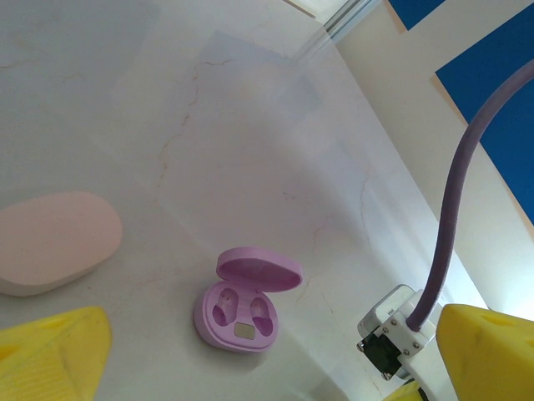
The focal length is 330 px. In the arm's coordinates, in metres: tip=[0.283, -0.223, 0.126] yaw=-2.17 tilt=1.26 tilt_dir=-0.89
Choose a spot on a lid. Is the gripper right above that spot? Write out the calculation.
Lid: pixel (260, 269)
Going straight down, the gripper lands at: (118, 384)
Error right in the picture ≈ 0.051 m
Error up in the picture ≈ 0.063 m
Picture right, in the arm's axes = (cos(yaw), sin(yaw)) = (cos(-2.17), sin(-2.17)) = (-0.564, -0.826)
Picture up, in the arm's axes = (-sin(yaw), cos(yaw)) = (0.826, -0.564)
Move = error right × picture right + error up × picture up = 0.051 × (-0.564, -0.826) + 0.063 × (0.826, -0.564) = (0.023, -0.078) m
Target = tip + move = (0.283, -0.223) + (0.023, -0.078) = (0.306, -0.301) m
Length of the move = √(0.023² + (-0.078)²) = 0.081 m
Lined up (within 0.02 m)? 0.081 ≥ 0.02, so no
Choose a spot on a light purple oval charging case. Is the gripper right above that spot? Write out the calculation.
Light purple oval charging case: pixel (236, 317)
Going straight down, the gripper lands at: (118, 384)
Error right in the picture ≈ 0.054 m
Error up in the picture ≈ 0.041 m
Picture right, in the arm's axes = (cos(yaw), sin(yaw)) = (cos(-2.17), sin(-2.17)) = (-0.564, -0.826)
Picture up, in the arm's axes = (-sin(yaw), cos(yaw)) = (0.826, -0.564)
Move = error right × picture right + error up × picture up = 0.054 × (-0.564, -0.826) + 0.041 × (0.826, -0.564) = (0.003, -0.068) m
Target = tip + move = (0.283, -0.223) + (0.003, -0.068) = (0.286, -0.291) m
Length of the move = √(0.003² + (-0.068)²) = 0.068 m
Lined up (within 0.02 m)? 0.068 ≥ 0.02, so no
